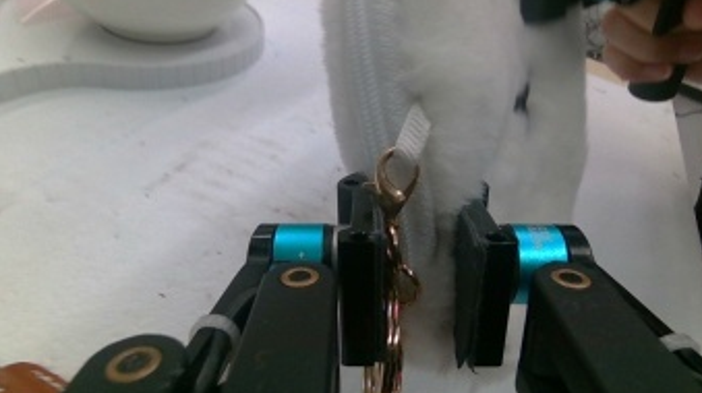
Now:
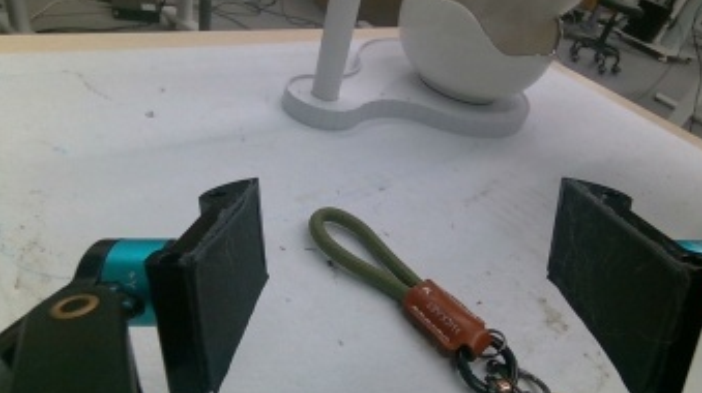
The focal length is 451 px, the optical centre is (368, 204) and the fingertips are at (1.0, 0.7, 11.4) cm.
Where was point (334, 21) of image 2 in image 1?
out of view
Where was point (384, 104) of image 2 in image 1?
[20, 75]
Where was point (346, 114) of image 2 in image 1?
out of view
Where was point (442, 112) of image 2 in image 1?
[122, 66]
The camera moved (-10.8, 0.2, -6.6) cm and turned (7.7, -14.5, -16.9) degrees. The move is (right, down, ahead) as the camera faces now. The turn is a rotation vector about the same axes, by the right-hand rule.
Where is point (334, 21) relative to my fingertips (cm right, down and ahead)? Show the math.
Same point in image 1: out of view, so can't triangulate
Estimated depth ~ 29.4 cm
Right of the camera = (x - centre x) * depth / focal length = (334 - 368) * 29.4 / 451 = -2.2 cm
Down from the camera = (y - centre y) * depth / focal length = (21 - 204) * 29.4 / 451 = -11.9 cm
Offset = (right, down, depth) - fingertips = (-2.2, -11.9, 29.4) - (1.0, 0.7, 11.4) = (-3.2, -12.6, 18.0) cm
If I closed now, would that point be between the fingertips? no
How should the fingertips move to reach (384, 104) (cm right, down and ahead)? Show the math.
Same point in image 1: (20, 75)
Lens distortion: small
Corrected for the turn = (20, 75) rotated by (-7.7, 14.5, 16.9) degrees = (216, 86)
Parallax in x = 216 - 384 = -168 px
Pixels from centre = 216 - 368 = -152 px
Depth = (focal length * move right - pixels from centre * move ahead) / parallax = (451 * (-10.8) - (-152) * (-6.6)) / (-168) = (-4870.8 - 1003.2) / (-168) = -5874 / (-168) = 35.0 cm
Right of the camera = (x - centre x) * depth / focal length = (384 - 368) * 35.0 / 451 = 1.2 cm
Down from the camera = (y - centre y) * depth / focal length = (104 - 204) * 35.0 / 451 = -7.8 cm
Offset = (right, down, depth) - fingertips = (1.2, -7.8, 35.0) - (1.0, 0.7, 11.4) = (0.2, -8.5, 23.6) cm
If I closed now, would that point be between the fingertips? no
